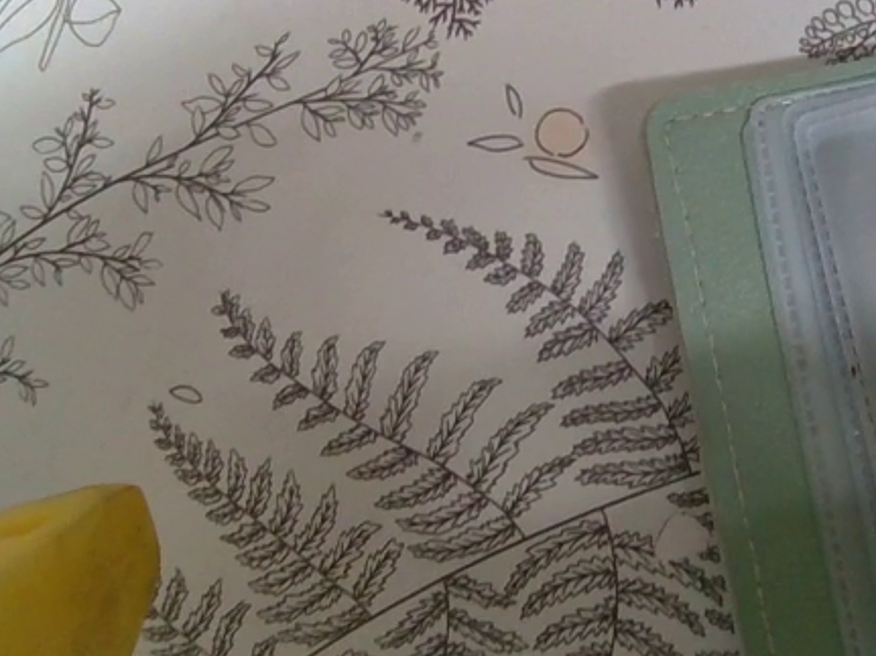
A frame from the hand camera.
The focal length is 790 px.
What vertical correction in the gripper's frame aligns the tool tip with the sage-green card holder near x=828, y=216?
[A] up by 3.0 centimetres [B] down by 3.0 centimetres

[A] up by 3.0 centimetres

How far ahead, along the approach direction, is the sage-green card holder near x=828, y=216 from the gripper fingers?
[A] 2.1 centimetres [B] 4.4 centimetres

[A] 2.1 centimetres

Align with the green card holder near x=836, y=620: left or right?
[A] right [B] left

[A] right

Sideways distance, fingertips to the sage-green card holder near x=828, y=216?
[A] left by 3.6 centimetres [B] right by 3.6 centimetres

[B] right by 3.6 centimetres

